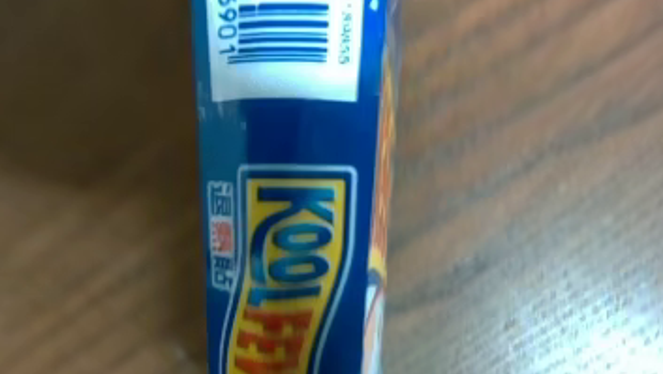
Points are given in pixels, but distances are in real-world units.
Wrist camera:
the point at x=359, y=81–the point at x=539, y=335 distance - 132 mm
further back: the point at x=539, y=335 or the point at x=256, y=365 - the point at x=539, y=335
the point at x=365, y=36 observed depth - 81 mm
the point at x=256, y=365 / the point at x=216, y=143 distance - 31 mm
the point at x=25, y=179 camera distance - 176 mm
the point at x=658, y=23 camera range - 175 mm
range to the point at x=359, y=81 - 81 mm
